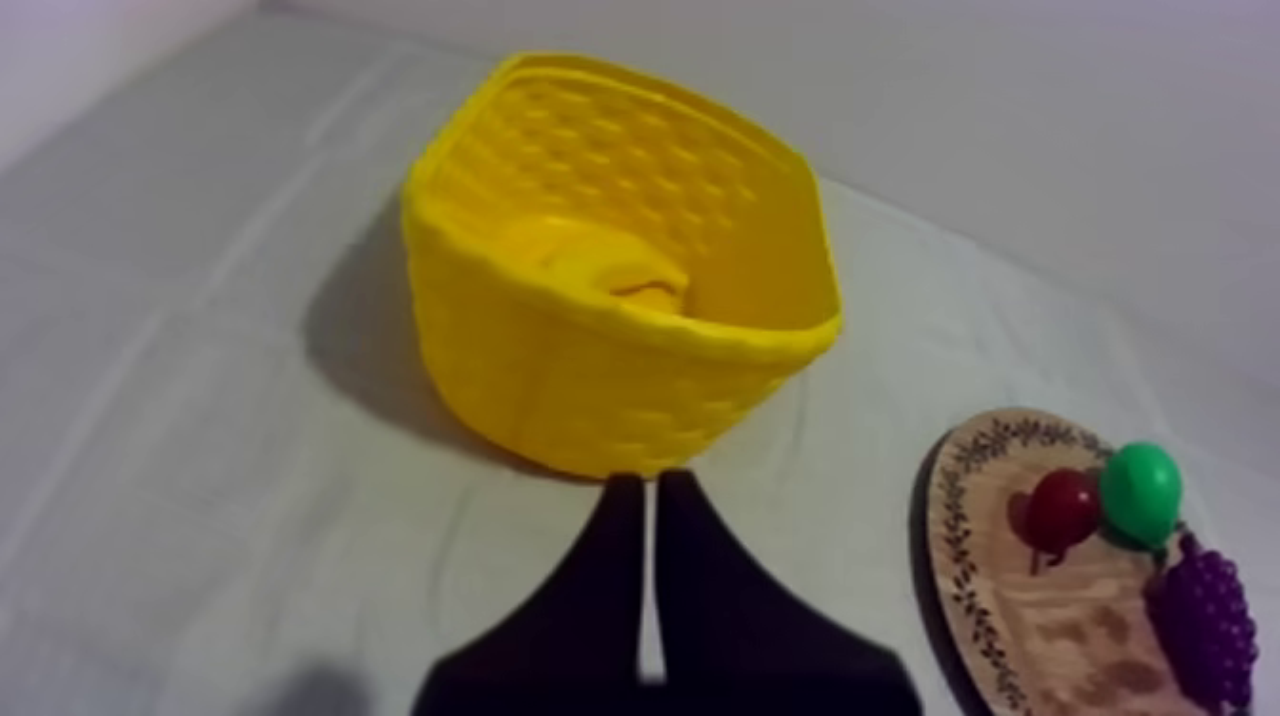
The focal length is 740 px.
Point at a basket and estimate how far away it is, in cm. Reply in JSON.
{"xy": [602, 383], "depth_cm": 28.4}
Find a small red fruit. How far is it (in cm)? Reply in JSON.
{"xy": [1063, 507], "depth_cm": 39.7}
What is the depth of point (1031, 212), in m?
0.690
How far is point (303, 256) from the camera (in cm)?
40.5
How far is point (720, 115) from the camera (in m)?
0.437
